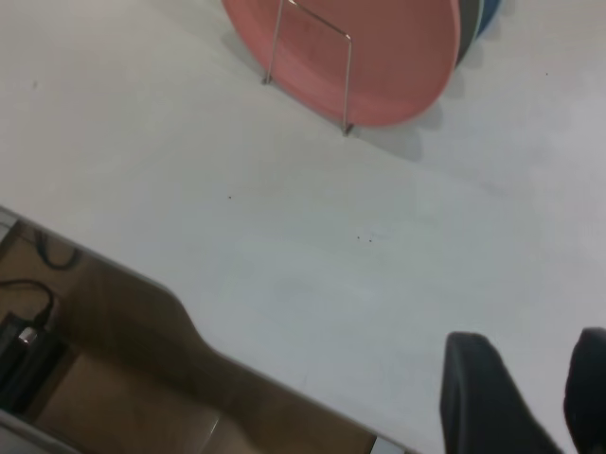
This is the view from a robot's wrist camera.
Tell me the distance from the viewpoint to the spot at pixel (582,305). About 43.1 cm.
what's the gap in depth from the spot at pixel (354,339) to the spot at pixel (113,51) About 8.5 cm.
Need depth of the spot at pixel (94,130) from the camera. About 46.8 cm.
Depth reading at the spot at pixel (502,250)? About 44.5 cm.
